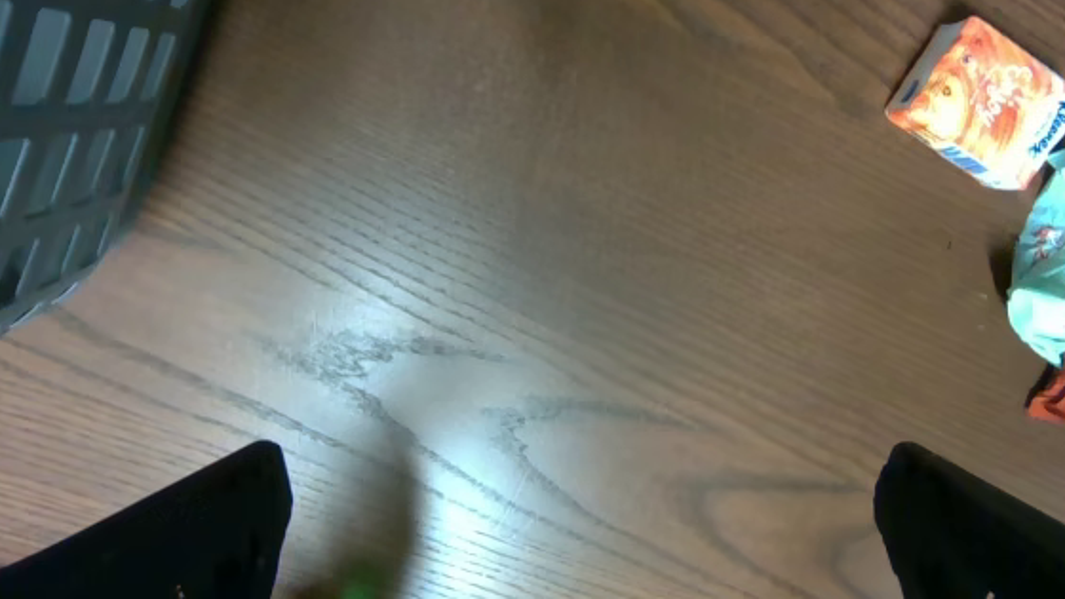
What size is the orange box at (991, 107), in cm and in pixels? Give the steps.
Real size ≈ 7.4 cm
Edge pixels: (919, 59), (1050, 148)
Size in pixels = √((1050 − 919)² + (148 − 59)²) = 158 px
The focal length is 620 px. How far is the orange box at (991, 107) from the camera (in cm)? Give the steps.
Distance from the camera = focal length × real size / size in pixels = 620 × 7.4 / 158 = 29.0 cm
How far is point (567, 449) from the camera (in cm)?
33.4
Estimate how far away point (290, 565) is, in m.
0.332
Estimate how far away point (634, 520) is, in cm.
34.7
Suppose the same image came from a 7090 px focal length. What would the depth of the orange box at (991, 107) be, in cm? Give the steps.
Distance from the camera = focal length × real size / size in pixels = 7090 × 7.4 / 158 = 332.1 cm
